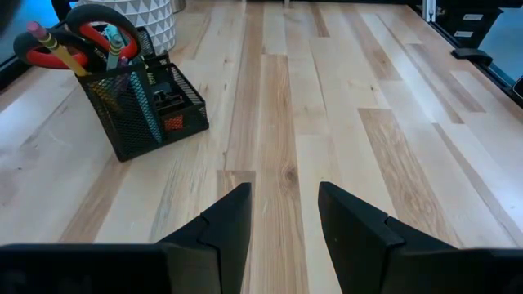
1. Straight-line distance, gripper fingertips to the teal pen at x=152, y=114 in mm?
Around 206 millimeters
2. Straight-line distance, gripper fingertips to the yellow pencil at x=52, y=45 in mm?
Around 187 millimeters
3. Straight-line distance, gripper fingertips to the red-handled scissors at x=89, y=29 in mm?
Around 193 millimeters
